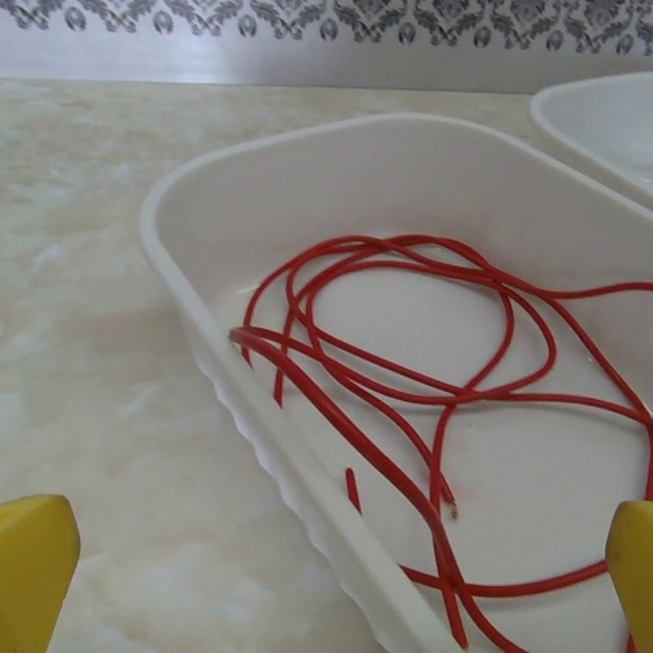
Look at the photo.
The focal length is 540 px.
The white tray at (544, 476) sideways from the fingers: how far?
Around 69 millimeters to the right.
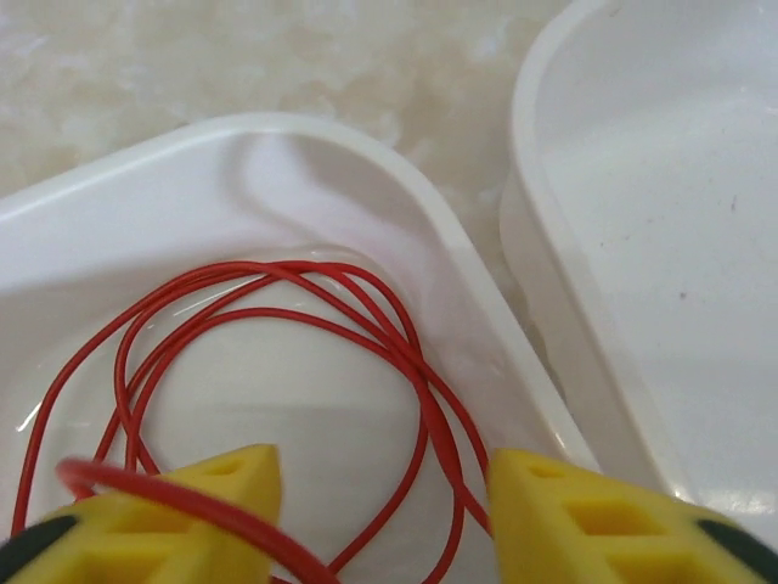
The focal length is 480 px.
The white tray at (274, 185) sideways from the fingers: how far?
Around 30 millimeters to the left.
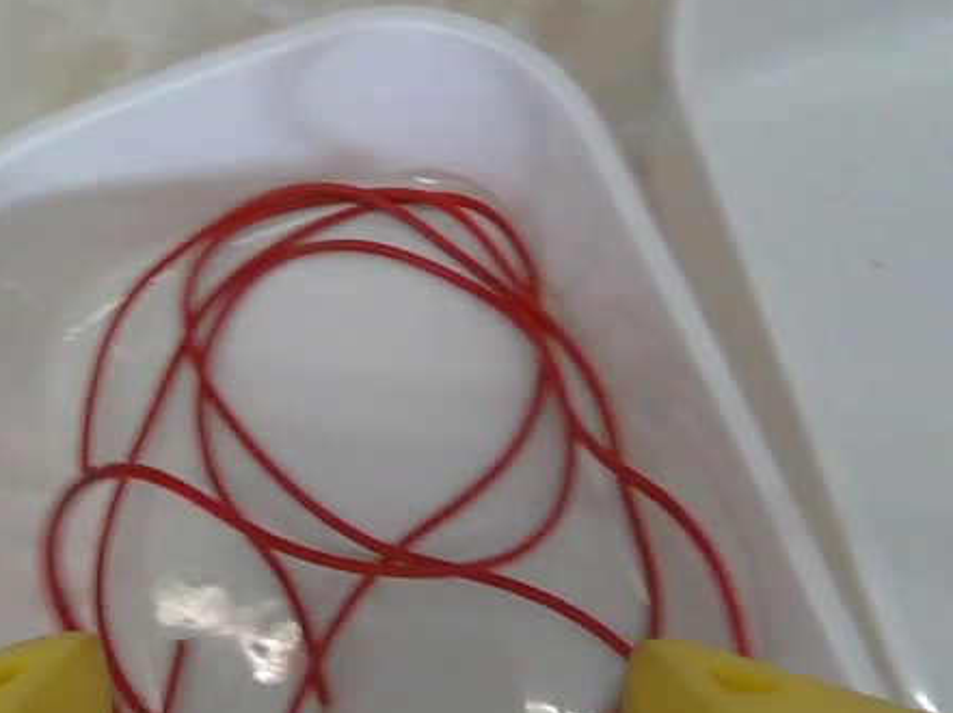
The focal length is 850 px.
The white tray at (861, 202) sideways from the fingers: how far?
Around 138 millimeters to the right.
